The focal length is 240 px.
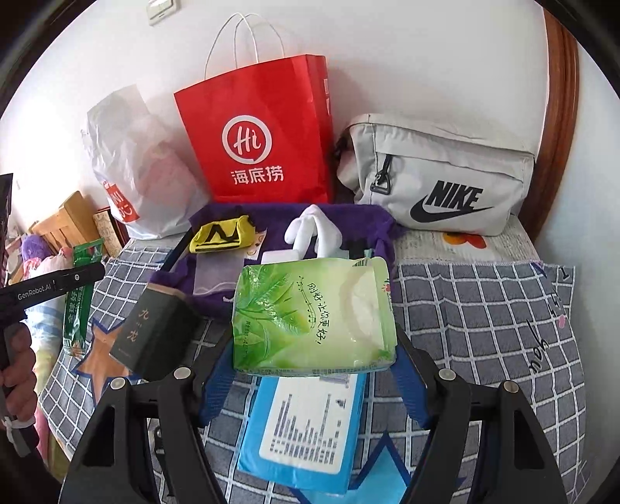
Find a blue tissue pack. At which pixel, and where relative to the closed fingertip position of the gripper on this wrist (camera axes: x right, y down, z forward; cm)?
(305, 430), offset (-0.8, 9.2, 2.2)

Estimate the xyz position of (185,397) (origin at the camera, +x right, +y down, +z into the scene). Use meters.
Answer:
(-0.042, 0.043, 0.059)

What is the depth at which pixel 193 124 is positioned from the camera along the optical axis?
12.15 inches

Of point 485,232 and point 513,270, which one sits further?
point 485,232

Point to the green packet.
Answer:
(79, 294)

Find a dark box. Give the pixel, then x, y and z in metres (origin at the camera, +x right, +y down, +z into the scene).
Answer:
(154, 330), at (-0.185, 0.076, 0.222)

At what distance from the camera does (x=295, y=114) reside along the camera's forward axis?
11.32 inches

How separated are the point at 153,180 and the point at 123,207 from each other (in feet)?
0.304

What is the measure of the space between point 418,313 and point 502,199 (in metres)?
0.242

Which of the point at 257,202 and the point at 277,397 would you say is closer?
the point at 277,397

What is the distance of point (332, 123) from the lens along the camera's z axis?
378mm

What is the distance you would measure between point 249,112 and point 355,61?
213 millimetres

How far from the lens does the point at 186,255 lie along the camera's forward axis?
36.9 centimetres

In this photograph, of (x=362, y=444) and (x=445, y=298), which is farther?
(x=445, y=298)

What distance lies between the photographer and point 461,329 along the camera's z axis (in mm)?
244

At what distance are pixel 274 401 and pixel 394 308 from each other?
18.3 centimetres

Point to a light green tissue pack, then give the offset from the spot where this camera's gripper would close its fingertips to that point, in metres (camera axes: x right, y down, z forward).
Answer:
(310, 314), offset (-0.003, -0.014, -0.026)

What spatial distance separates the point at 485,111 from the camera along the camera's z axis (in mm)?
305

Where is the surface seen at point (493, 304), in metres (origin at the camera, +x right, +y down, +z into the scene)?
(0.246, 0.056, 0.258)

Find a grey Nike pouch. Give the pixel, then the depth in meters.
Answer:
(438, 174), 0.296 meters

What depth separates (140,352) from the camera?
7.90 inches

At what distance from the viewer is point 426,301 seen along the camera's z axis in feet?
0.903
